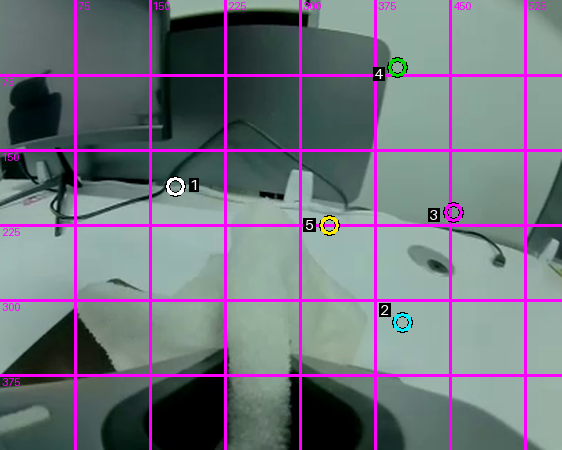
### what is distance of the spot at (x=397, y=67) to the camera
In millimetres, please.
~372 mm.

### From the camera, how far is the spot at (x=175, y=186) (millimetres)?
~329 mm.

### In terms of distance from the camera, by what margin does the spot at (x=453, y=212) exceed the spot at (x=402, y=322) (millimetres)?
~334 mm.

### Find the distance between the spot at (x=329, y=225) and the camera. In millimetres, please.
~278 mm.

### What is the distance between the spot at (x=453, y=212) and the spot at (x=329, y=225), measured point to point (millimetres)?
~428 mm.

